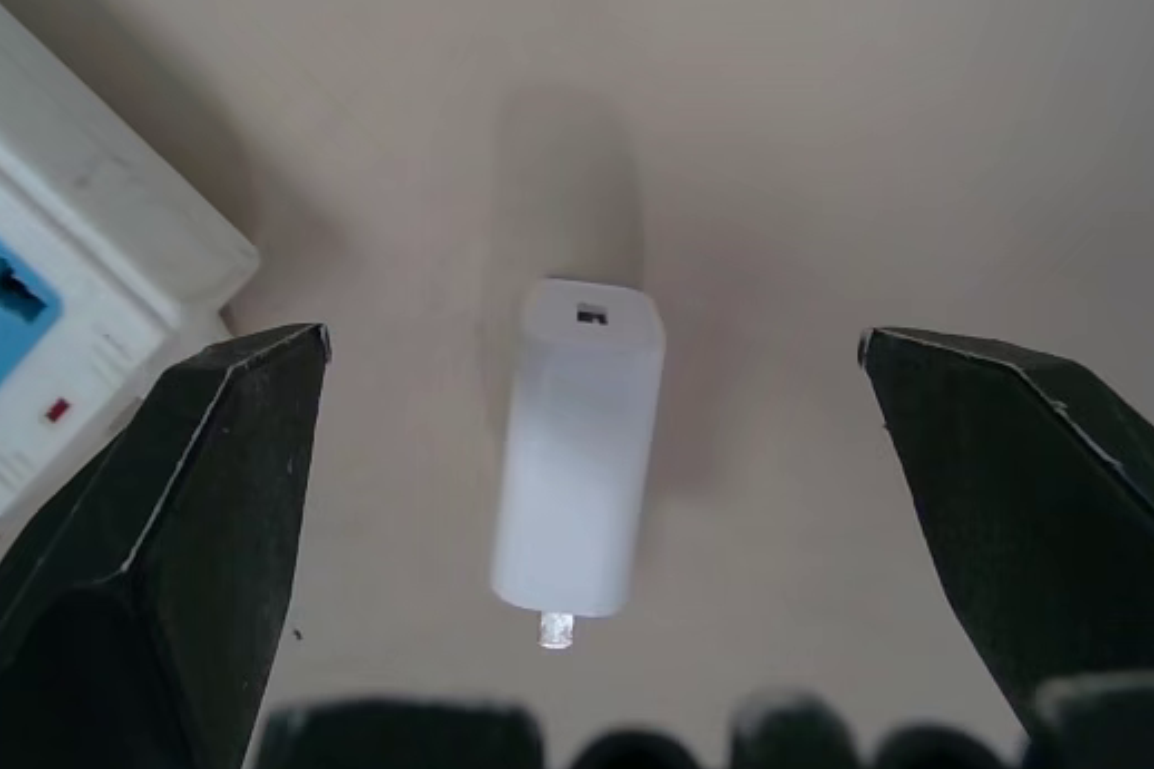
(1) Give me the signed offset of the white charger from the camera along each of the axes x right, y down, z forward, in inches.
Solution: 0.4, 0.5, 5.5
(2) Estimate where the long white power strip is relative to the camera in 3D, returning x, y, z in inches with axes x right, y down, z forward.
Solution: -3.1, 0.0, 5.5
